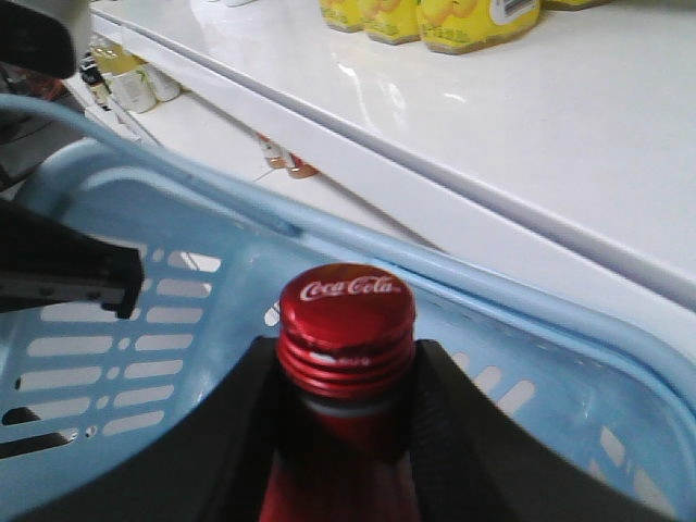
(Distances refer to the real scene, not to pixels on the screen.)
I want to know how far the point at (328, 461) is from the point at (431, 399). I'd say 2.3 cm.
Please verify whether the lens is less than 30 cm from the point at (686, 310). Yes
Check whether the distance from the camera to the point at (328, 461) exceeds 6 cm. Yes
How far is the point at (461, 59) from where the picture was taken? About 32.0 cm from the camera.
Has the point at (291, 394) got more than 20 cm of space between it and the camera? No
Can you tell how far the point at (520, 407) is from the camera? 28.2 cm or so.
